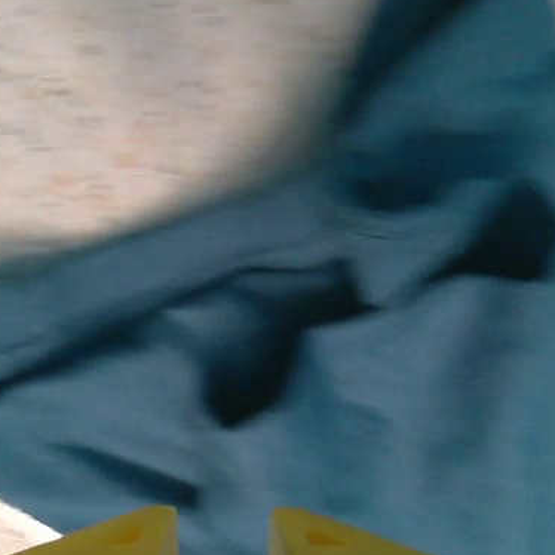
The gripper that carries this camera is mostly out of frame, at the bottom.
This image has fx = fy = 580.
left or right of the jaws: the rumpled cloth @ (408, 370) right
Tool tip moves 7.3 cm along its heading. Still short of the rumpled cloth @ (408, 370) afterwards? yes
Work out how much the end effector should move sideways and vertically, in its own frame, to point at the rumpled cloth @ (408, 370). right by 6.1 cm, down by 2.7 cm
